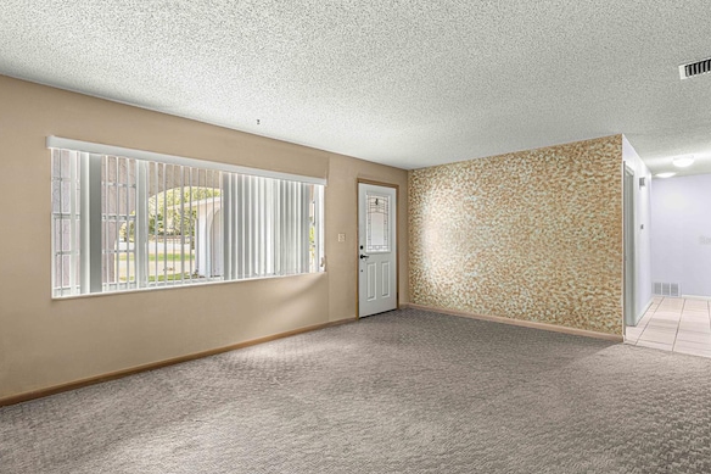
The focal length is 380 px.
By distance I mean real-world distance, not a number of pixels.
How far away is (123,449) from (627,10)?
3762 mm

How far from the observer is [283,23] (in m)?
2.17

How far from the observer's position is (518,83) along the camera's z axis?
3.00 meters

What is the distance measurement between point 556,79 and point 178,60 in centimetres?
280

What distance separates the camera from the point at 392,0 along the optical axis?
1962mm

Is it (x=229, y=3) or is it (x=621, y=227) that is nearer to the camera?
(x=229, y=3)

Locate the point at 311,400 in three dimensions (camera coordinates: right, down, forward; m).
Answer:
(-0.34, 1.26, 2.88)

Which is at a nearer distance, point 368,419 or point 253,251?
point 368,419

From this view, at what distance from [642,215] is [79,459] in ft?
23.8

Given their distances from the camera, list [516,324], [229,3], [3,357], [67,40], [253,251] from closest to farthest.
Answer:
1. [229,3]
2. [67,40]
3. [3,357]
4. [253,251]
5. [516,324]

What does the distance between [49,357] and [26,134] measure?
5.81ft

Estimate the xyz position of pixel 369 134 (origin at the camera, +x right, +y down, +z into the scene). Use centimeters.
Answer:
(17, -121, 448)

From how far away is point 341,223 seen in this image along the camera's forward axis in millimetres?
5579

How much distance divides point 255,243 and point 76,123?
2.03 metres

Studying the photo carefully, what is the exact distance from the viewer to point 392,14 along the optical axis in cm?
208

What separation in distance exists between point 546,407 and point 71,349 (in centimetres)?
378

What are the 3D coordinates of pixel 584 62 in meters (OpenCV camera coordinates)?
(1.60, -1.21, 2.64)

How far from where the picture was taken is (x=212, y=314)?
405 cm

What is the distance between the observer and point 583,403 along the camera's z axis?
9.15 feet

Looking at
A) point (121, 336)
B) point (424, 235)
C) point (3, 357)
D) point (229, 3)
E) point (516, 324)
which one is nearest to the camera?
point (229, 3)

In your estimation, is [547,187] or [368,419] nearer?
[368,419]

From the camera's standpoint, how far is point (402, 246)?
6633mm

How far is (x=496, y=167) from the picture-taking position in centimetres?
564
